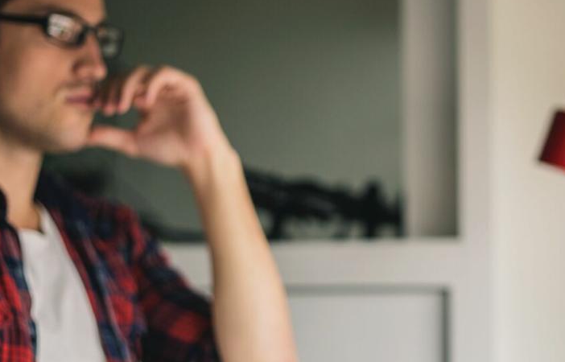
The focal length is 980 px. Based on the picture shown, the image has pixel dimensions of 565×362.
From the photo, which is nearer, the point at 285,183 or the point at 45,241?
the point at 45,241

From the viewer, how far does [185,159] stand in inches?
67.9

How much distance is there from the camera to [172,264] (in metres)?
2.01

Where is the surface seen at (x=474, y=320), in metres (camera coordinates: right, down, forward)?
(0.36, 0.26, 1.81)

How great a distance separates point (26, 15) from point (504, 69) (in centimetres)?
88

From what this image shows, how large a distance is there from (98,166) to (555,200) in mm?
981

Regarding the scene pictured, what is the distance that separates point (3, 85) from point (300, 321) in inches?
28.1

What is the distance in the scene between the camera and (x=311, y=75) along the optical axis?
2035 millimetres

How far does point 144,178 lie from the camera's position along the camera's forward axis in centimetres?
213

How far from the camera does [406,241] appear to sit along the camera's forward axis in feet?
6.15

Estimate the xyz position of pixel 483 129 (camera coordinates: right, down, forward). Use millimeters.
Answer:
(379, -99, 1830)

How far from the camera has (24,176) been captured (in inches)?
65.1

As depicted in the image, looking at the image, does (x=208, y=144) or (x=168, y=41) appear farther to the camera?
(x=168, y=41)

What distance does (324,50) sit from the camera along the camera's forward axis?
2031mm

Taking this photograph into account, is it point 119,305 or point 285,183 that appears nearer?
point 119,305

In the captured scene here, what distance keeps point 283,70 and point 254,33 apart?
11 cm

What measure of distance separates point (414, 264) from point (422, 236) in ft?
0.36

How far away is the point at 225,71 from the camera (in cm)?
211

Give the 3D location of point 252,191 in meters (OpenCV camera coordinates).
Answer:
(-0.06, 0.02, 2.06)

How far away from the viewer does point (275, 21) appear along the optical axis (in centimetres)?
208

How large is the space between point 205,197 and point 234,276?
0.15 meters
